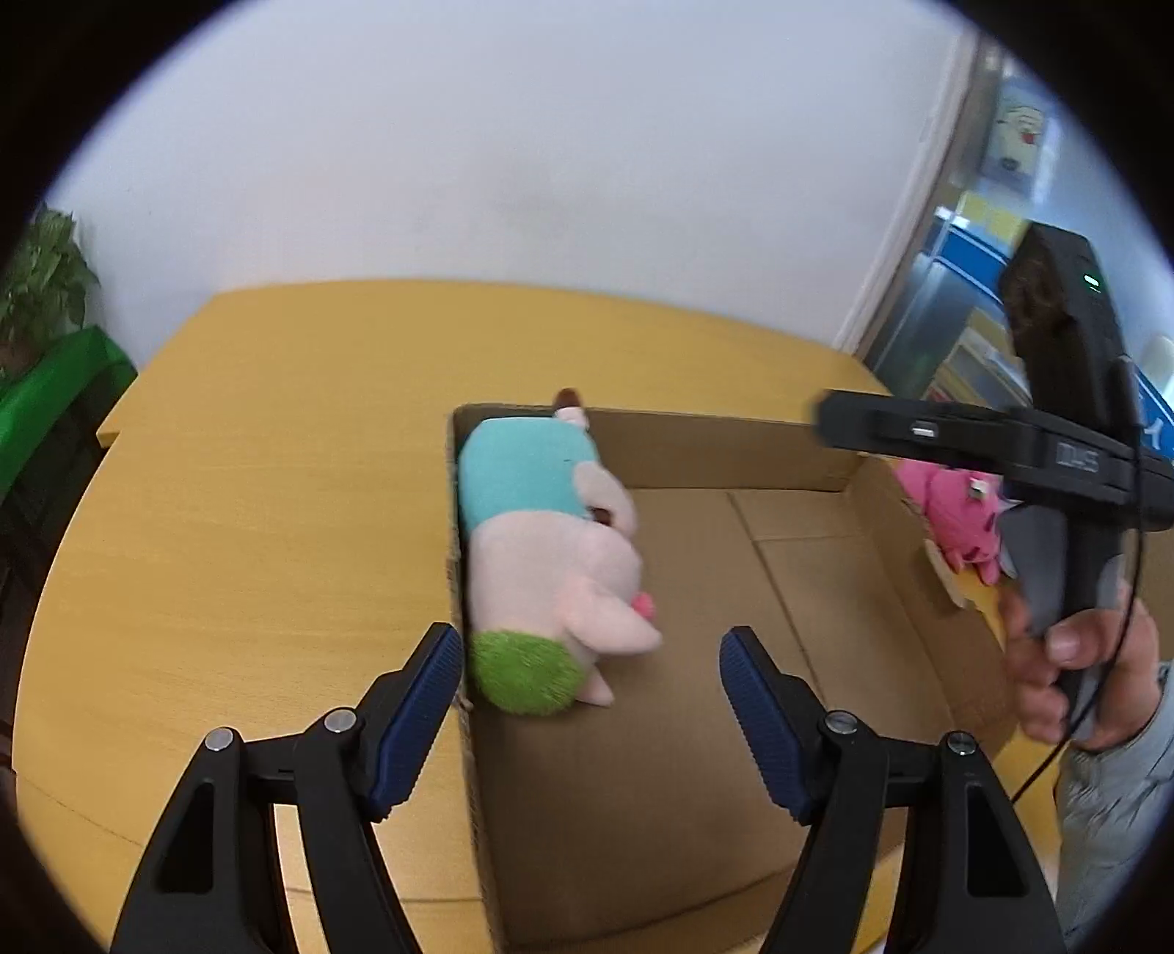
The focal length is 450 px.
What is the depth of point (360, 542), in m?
0.29
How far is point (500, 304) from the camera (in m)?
0.59
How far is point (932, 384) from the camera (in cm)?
79.8
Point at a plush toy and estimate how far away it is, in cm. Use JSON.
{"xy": [551, 557], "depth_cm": 22.5}
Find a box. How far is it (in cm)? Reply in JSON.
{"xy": [807, 456], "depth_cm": 42.6}
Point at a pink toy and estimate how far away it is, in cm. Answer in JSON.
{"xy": [954, 514], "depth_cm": 44.9}
